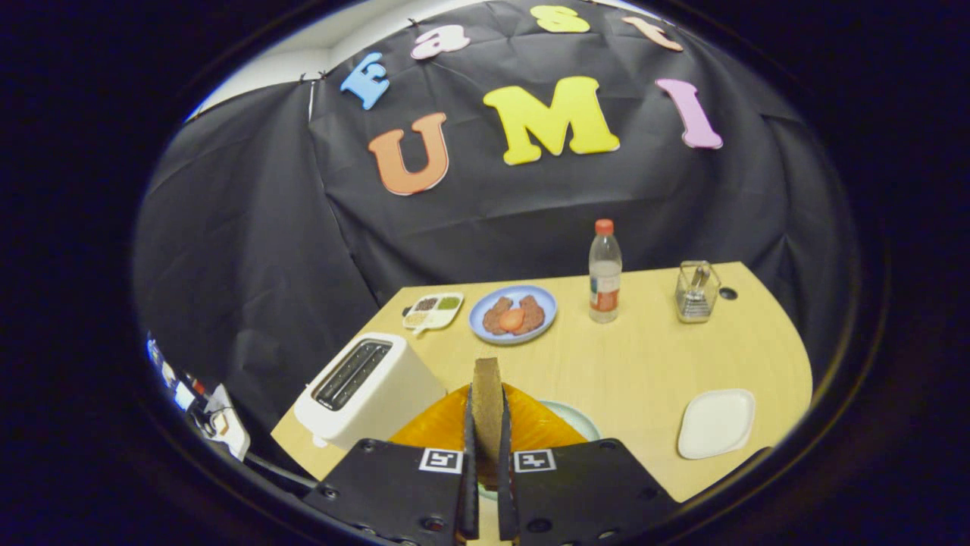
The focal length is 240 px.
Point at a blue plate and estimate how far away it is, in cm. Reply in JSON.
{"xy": [513, 293], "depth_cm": 64.9}
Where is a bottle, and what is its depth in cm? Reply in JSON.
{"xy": [604, 251], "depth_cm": 40.6}
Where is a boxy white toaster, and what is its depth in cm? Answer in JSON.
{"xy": [375, 387], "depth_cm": 24.3}
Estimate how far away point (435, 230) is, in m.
0.850
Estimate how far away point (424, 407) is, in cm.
32.1
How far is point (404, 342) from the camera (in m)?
0.325
